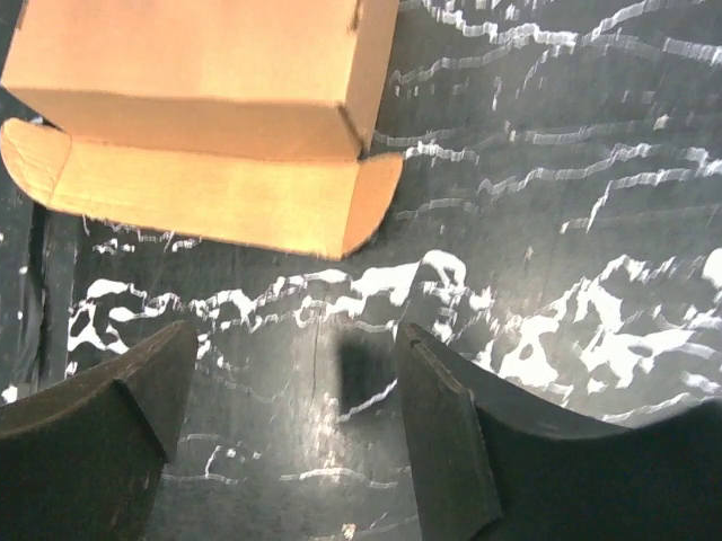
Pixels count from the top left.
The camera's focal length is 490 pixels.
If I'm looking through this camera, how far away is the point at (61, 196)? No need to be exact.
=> around 26 cm
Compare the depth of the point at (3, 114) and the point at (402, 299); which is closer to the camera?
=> the point at (402, 299)
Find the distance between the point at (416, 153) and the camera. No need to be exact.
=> around 24 cm
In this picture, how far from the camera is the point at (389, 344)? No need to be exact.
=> around 23 cm
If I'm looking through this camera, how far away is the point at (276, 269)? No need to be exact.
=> around 24 cm
